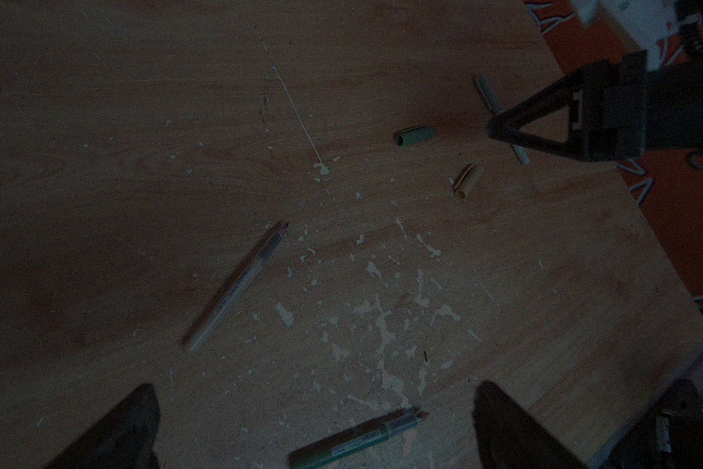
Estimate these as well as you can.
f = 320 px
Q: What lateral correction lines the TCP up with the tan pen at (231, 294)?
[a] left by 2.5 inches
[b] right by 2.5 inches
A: a
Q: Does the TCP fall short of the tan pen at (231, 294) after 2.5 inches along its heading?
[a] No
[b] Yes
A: b
